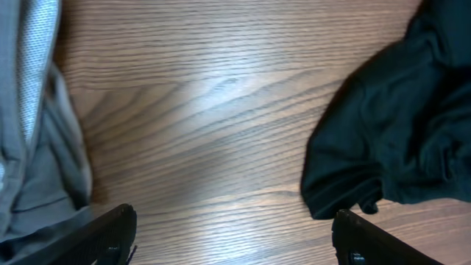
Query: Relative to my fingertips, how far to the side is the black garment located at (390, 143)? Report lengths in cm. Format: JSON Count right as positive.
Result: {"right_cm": 18.1}
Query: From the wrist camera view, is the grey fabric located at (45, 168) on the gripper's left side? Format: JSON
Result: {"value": true}
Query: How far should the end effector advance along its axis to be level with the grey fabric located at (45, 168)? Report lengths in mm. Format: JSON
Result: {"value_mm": 62}
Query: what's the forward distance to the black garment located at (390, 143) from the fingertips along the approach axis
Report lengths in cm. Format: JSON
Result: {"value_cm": 17.5}
